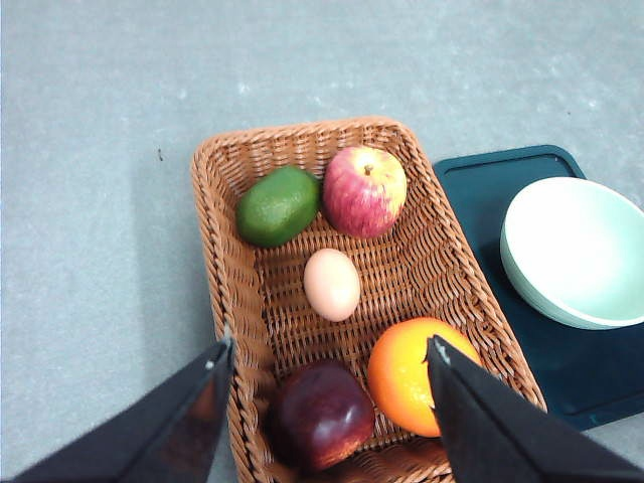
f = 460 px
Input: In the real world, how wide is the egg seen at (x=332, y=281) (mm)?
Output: ~43 mm.
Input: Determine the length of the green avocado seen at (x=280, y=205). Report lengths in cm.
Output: ~8 cm.
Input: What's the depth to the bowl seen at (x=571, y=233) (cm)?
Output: ~43 cm.
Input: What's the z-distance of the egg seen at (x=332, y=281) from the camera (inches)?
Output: ~14 in.
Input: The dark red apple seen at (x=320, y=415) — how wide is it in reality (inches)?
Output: ~3 in.
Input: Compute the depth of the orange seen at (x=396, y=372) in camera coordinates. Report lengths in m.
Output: ~0.30 m.
